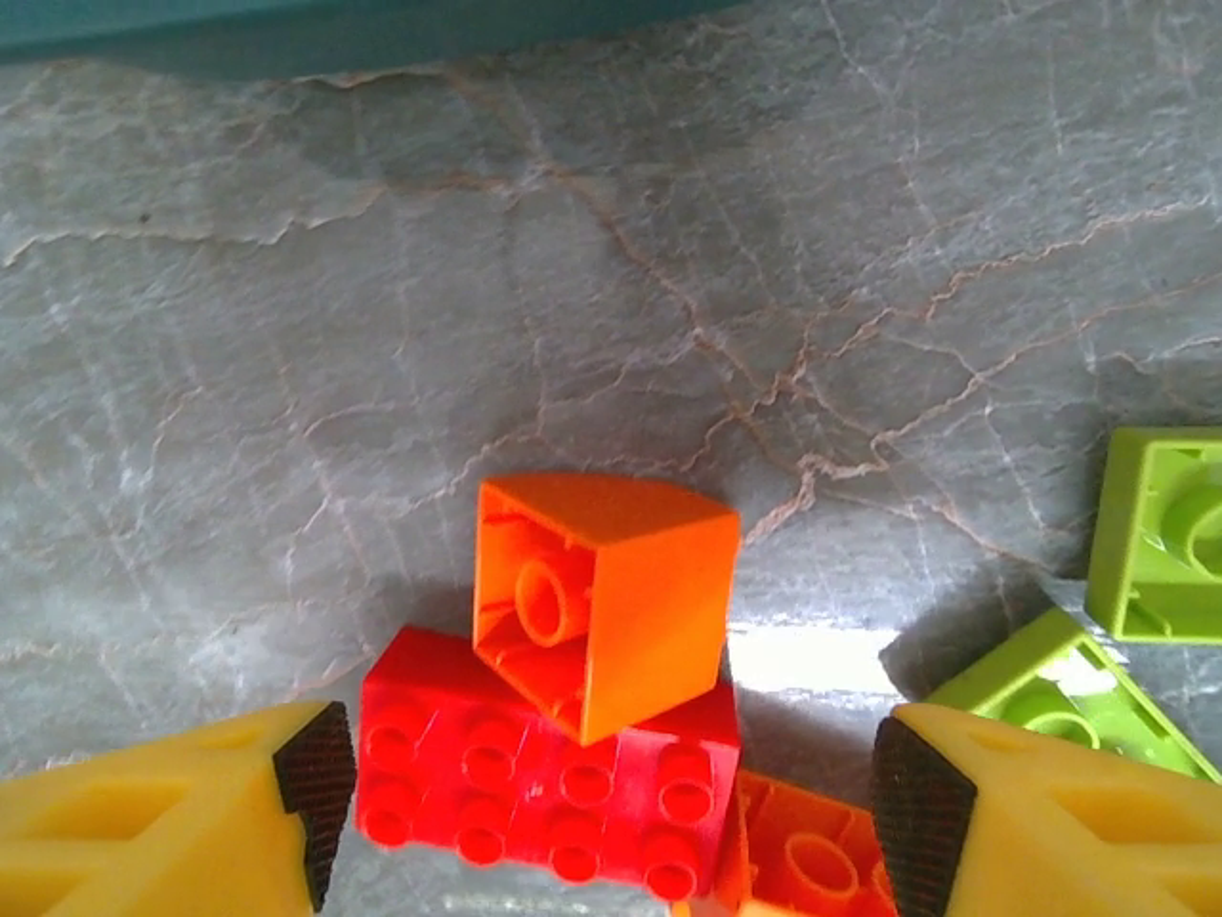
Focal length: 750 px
If a loop walks image rows from top to bottom, which of the red lego seen at <554, 784> or the orange lego seen at <608, 602> does it hit first?
the orange lego
If you swept your eyes up from the bottom edge of the picture, which of the red lego seen at <554, 784> or the orange lego seen at <608, 602> would you come to first?
the red lego
